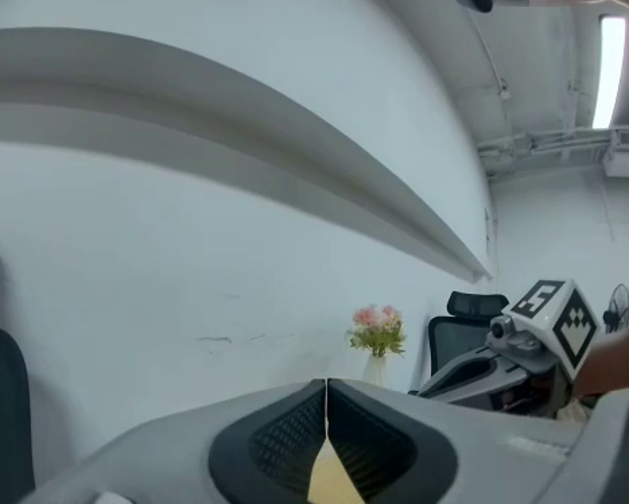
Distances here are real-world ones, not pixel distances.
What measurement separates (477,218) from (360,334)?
180.5 cm

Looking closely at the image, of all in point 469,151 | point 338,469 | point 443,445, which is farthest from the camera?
point 469,151

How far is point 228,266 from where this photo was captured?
17.42 inches

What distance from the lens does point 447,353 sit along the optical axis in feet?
2.925

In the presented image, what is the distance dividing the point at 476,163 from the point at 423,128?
5.850 ft

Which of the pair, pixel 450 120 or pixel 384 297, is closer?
pixel 384 297

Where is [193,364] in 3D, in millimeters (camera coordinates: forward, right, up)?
(366, -268, -234)

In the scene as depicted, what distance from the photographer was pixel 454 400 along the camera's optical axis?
0.379 ft

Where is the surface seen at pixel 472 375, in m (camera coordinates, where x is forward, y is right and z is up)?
(0.156, 0.169, -0.129)

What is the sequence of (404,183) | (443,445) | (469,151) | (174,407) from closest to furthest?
1. (443,445)
2. (174,407)
3. (404,183)
4. (469,151)

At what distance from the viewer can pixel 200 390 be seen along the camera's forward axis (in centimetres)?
36.2

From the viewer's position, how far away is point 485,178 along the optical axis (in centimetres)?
238.4

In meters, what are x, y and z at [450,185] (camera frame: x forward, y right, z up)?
(1.004, 0.761, 0.402)

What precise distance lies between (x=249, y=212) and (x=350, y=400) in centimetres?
47.4

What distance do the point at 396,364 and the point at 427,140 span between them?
42.94 inches

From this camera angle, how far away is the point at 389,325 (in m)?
0.442

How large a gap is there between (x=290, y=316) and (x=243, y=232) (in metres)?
0.246

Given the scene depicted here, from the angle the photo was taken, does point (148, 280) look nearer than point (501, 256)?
Yes

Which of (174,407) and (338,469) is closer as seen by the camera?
(338,469)

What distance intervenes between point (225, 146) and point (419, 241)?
99.0cm

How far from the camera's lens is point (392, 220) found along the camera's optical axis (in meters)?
0.862

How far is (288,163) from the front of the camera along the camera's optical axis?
558mm

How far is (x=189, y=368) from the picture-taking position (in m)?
0.359
